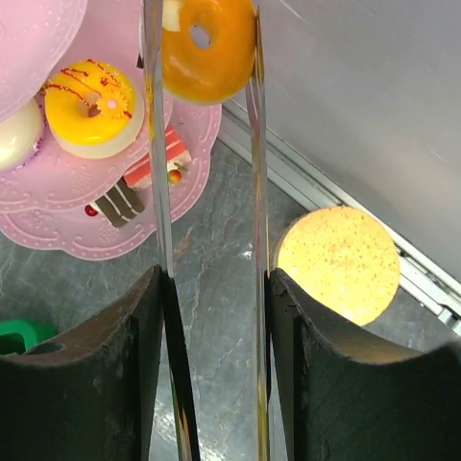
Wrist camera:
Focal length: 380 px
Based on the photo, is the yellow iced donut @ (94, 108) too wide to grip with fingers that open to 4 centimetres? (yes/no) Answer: yes
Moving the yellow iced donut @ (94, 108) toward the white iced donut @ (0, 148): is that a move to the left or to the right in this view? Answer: left
